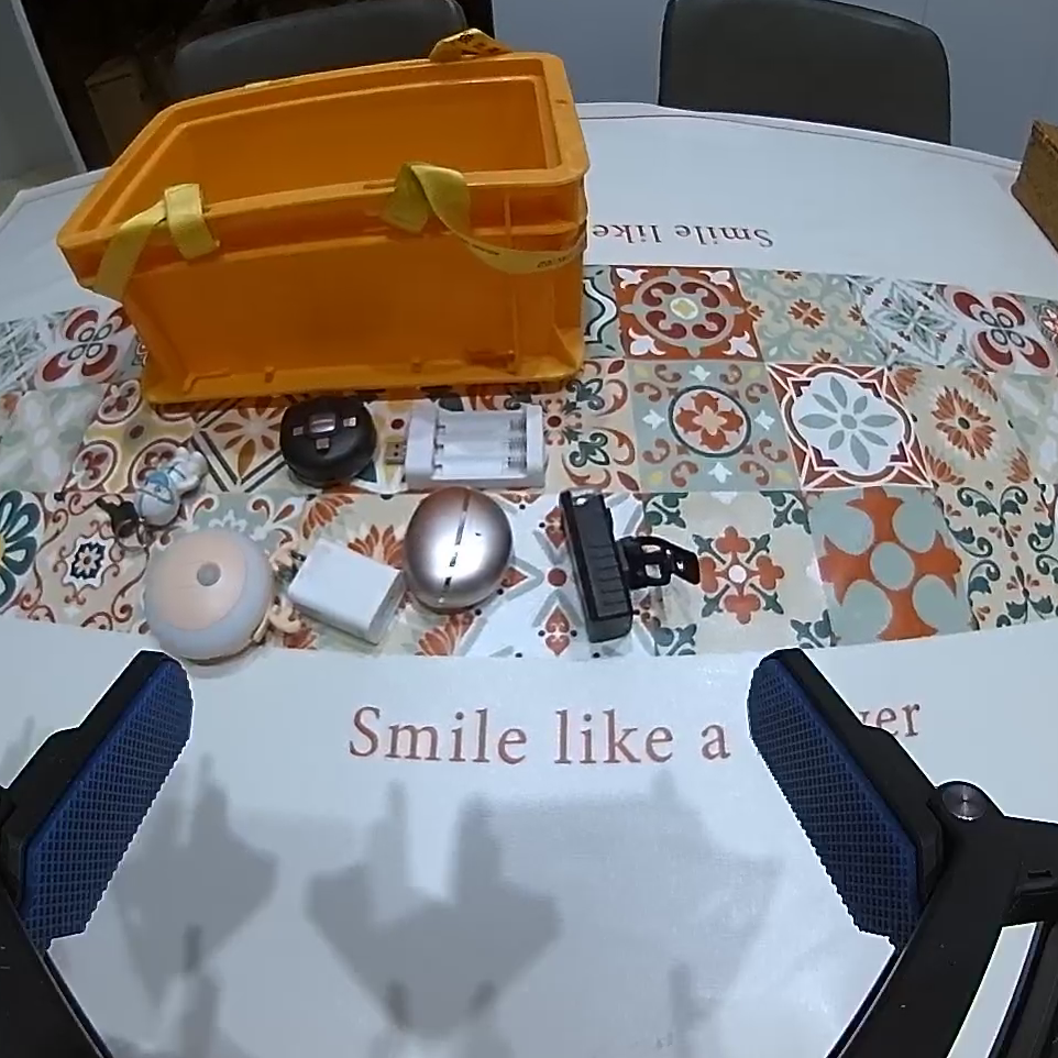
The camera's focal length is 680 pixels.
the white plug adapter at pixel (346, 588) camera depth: 312 millimetres.
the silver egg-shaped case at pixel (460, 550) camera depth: 313 millimetres.
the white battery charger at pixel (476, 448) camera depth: 376 millimetres.
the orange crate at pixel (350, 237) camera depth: 321 millimetres.
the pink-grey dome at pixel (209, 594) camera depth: 306 millimetres.
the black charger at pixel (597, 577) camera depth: 298 millimetres.
